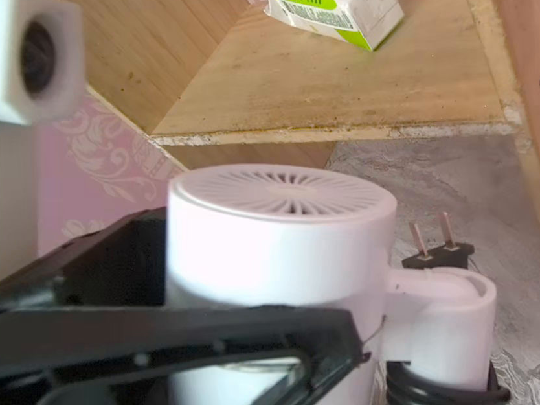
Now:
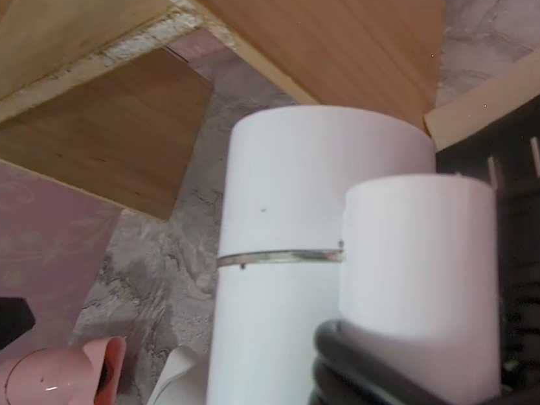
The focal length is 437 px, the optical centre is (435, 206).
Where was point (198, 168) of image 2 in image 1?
hidden
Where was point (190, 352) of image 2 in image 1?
hidden
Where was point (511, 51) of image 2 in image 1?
out of view
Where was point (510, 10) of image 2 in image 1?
out of view
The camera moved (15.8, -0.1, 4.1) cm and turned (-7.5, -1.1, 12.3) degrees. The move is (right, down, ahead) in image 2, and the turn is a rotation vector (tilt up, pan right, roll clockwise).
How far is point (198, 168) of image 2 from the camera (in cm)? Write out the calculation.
Same point in image 1: hidden, so can't triangulate
Depth ≈ 57.7 cm
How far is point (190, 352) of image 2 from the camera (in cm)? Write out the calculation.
Same point in image 1: hidden, so can't triangulate
Depth ≈ 39.9 cm
